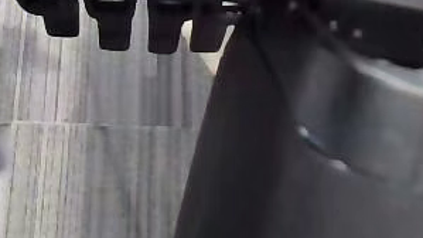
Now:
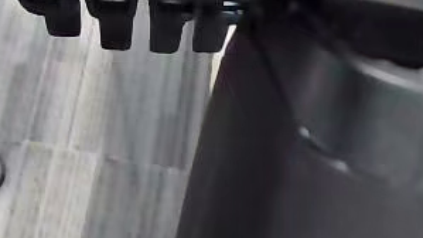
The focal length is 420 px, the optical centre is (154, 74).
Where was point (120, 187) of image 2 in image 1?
[113, 151]
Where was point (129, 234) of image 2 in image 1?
[127, 193]
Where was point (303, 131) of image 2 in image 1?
on the gripper
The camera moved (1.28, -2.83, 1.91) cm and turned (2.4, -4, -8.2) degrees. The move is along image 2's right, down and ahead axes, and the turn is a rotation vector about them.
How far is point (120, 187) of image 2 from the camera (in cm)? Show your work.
In image 1: (113, 151)
Lens distortion: small
With the camera's turn undone = (113, 151) rotated by (-2.4, 4, 8.2) degrees = (130, 164)
Parallax in y = 164 - 187 = -23 px
Pixels from centre = 164 - 74 = 90 px
Depth = (focal length × move down - pixels from centre × move ahead) / parallax = (420 × (-2.83) - 90 × 1.91) / (-23) = (-1188.6 - 171.9) / (-23) = -1360.5 / (-23) = 59.2 cm
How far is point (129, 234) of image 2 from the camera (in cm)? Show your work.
In image 1: (127, 193)
Lens distortion: small
With the camera's turn undone = (127, 193) rotated by (-2.4, 4, 8.2) degrees = (138, 209)
Parallax in y = 209 - 234 = -25 px
Pixels from centre = 209 - 74 = 135 px
Depth = (focal length × move down - pixels from centre × move ahead) / parallax = (420 × (-2.83) - 135 × 1.91) / (-25) = (-1188.6 - 257.85) / (-25) = -1446.45 / (-25) = 57.9 cm
